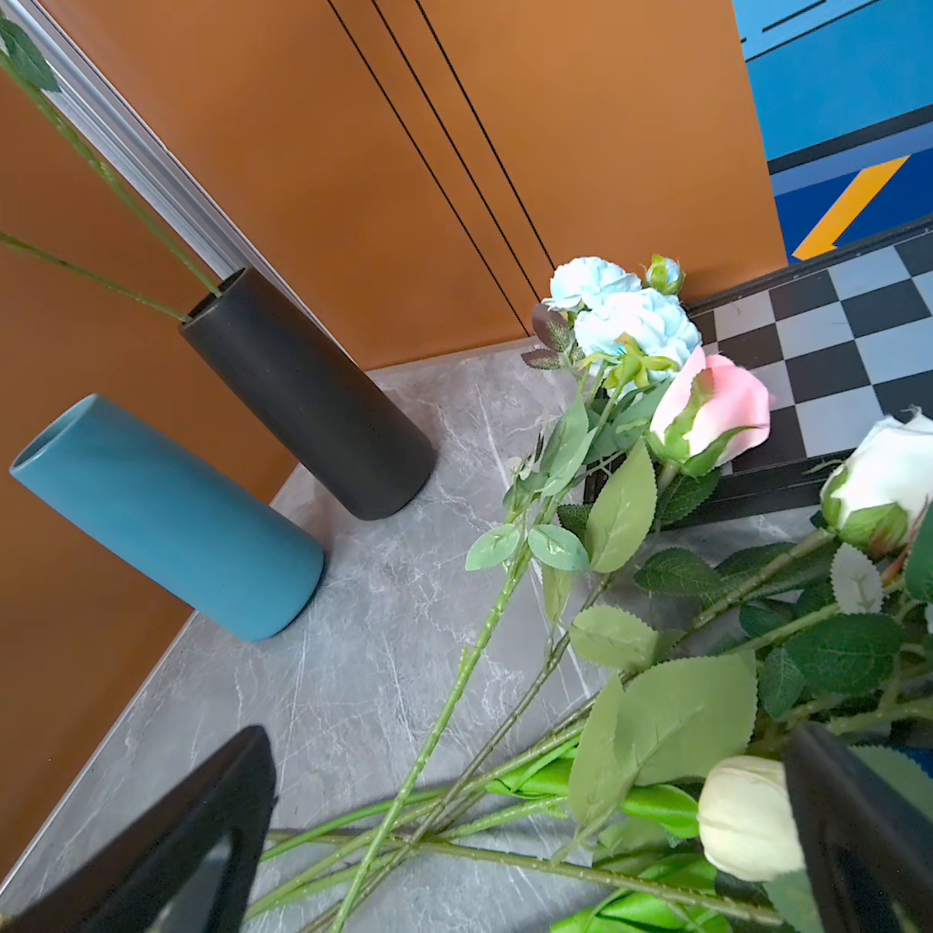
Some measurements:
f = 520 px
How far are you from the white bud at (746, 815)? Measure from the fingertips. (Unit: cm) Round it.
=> 12cm in a straight line.
